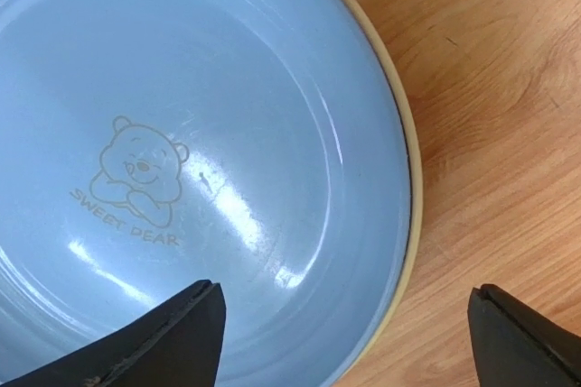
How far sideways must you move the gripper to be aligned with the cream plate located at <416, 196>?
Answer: 2.3 centimeters right
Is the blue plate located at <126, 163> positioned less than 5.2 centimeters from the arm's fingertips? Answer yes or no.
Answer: No
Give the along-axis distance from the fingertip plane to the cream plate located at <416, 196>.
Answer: 4.1 centimeters
